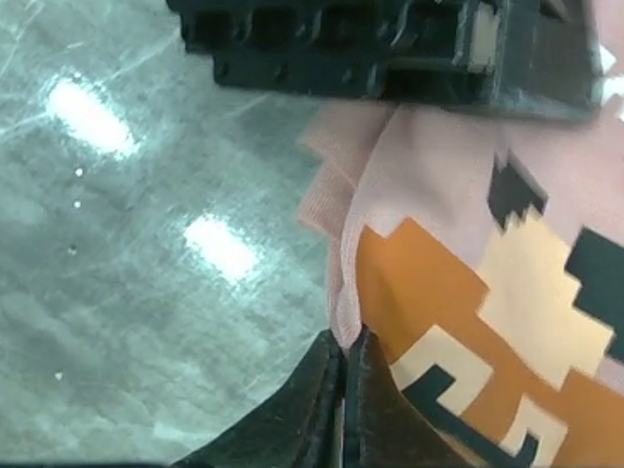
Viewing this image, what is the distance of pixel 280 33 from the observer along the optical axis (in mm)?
135

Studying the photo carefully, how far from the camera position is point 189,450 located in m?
0.235

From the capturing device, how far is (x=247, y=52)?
14.3 cm

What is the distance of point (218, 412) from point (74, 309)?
6.0cm

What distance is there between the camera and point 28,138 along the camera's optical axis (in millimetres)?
233

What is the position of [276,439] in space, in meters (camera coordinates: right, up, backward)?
(-0.004, -0.027, -0.087)

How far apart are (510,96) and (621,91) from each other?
0.081m

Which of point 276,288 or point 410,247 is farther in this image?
point 276,288

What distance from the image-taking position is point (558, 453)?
0.172 meters

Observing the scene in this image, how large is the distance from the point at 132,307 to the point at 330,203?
0.252 feet

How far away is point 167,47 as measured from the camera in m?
0.224

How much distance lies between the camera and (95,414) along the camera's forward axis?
0.783 feet

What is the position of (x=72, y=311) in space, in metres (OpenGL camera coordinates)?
(-0.081, -0.027, -0.236)

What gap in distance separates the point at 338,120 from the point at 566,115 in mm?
73

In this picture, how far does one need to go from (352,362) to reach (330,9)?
0.208 ft

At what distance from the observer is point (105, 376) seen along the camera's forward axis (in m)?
0.237

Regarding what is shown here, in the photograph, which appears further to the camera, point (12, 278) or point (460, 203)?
point (12, 278)

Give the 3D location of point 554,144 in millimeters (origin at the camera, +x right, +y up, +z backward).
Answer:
(67, 25, -182)

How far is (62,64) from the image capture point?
229mm

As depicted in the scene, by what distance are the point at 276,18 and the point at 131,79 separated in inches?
4.18

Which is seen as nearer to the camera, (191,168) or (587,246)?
(587,246)
